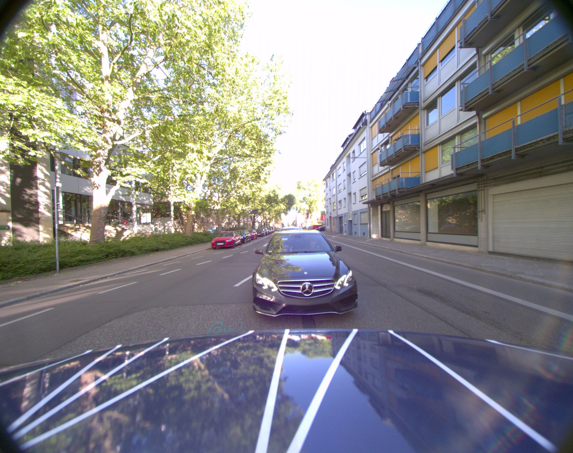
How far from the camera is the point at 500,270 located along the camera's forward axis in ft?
22.2

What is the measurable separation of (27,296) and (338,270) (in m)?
8.33

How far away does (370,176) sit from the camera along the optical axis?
69.4 feet

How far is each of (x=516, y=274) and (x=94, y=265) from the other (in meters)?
15.9

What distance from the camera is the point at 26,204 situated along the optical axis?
12856 millimetres

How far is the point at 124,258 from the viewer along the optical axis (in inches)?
422

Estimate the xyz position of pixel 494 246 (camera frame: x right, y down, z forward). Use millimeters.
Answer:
(8875, 777, 8616)

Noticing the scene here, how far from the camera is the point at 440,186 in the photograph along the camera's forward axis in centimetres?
1102

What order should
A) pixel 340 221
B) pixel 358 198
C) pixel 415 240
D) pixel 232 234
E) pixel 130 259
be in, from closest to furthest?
pixel 130 259, pixel 415 240, pixel 232 234, pixel 358 198, pixel 340 221

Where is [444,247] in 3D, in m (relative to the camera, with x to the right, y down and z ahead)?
(8.87, 1.06, 11.35)

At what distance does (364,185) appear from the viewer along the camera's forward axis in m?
22.9

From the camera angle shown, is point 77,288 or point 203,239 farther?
point 203,239

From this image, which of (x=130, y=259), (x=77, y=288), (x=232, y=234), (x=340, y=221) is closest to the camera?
(x=77, y=288)

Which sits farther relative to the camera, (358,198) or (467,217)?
(358,198)

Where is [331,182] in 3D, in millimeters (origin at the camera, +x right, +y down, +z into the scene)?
(9007, -9399, 41318)

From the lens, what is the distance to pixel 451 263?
813 cm

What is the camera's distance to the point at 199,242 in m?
19.1

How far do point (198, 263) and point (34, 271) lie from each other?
5401 mm

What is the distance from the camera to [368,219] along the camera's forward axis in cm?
2117

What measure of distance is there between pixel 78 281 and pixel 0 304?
2.06 metres

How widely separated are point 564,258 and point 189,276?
12482 mm

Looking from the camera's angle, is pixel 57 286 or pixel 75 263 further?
pixel 75 263

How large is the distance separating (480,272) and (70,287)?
1350 cm
